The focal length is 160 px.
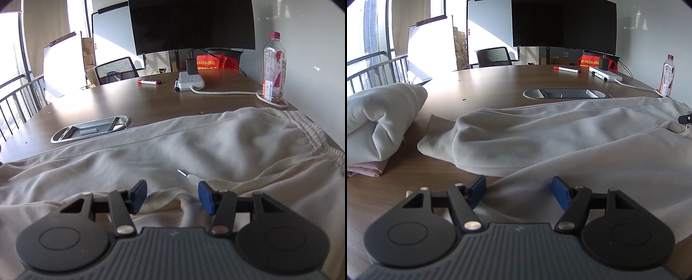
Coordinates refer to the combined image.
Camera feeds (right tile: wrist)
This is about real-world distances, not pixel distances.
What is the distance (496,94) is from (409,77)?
1.68 metres

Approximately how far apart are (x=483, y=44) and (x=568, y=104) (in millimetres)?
1694

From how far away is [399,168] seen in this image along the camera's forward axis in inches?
7.60

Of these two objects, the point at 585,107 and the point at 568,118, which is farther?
the point at 585,107

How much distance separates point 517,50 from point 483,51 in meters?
0.46

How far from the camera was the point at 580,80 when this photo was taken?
57.7 centimetres

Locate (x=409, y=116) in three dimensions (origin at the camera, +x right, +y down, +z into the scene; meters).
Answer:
(-0.181, -0.040, 0.213)

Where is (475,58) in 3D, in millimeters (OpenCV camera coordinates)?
(-523, -976, 1647)

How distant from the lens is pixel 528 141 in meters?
0.23

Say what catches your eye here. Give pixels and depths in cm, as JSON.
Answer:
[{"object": "brown wooden table", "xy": [493, 82], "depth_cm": 56.0}]

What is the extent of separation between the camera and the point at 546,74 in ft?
2.15

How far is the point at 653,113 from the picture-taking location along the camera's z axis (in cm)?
31.9

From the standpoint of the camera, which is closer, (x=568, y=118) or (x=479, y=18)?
(x=568, y=118)

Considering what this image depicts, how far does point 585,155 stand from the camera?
0.563ft

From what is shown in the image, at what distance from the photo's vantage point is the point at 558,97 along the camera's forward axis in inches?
16.24

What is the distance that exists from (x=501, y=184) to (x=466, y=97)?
1.153 ft

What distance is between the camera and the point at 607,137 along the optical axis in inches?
9.36

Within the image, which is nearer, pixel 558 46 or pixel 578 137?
pixel 578 137
